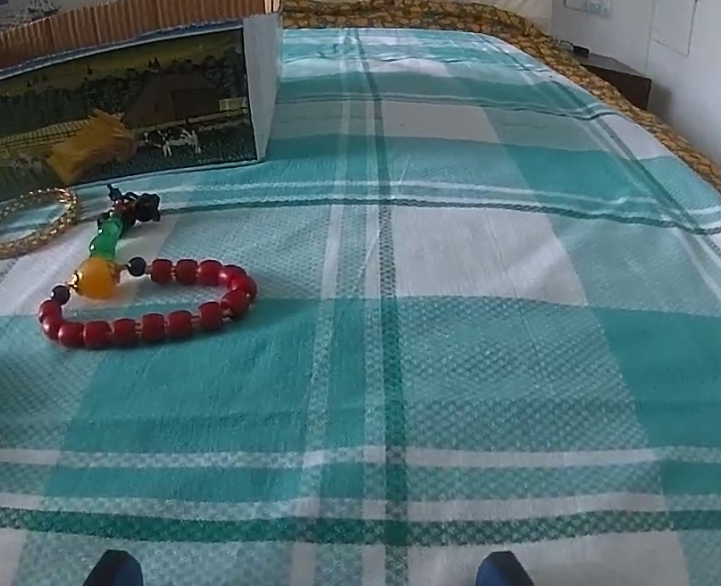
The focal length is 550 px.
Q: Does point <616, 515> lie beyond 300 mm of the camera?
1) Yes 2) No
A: 2) No
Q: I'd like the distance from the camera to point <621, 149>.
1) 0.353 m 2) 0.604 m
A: 1) 0.353 m
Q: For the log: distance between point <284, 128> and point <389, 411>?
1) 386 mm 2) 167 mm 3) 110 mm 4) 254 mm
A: 4) 254 mm
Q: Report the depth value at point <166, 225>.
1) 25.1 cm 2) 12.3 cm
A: 1) 25.1 cm
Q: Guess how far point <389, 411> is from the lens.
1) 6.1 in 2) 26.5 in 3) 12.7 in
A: 1) 6.1 in
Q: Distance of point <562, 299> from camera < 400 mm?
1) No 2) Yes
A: 2) Yes
